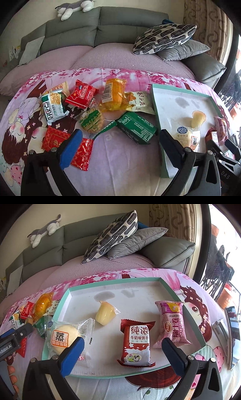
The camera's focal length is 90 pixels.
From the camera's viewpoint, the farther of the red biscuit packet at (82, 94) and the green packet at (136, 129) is the red biscuit packet.
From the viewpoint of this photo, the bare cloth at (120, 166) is 0.133 metres away.
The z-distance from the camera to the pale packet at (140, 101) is 0.215 metres.
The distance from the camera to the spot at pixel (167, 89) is 0.250 metres.
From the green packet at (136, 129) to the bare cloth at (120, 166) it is 0.071 metres.
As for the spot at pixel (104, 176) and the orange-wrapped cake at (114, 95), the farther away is the orange-wrapped cake at (114, 95).
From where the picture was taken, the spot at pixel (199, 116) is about 0.164 metres away.
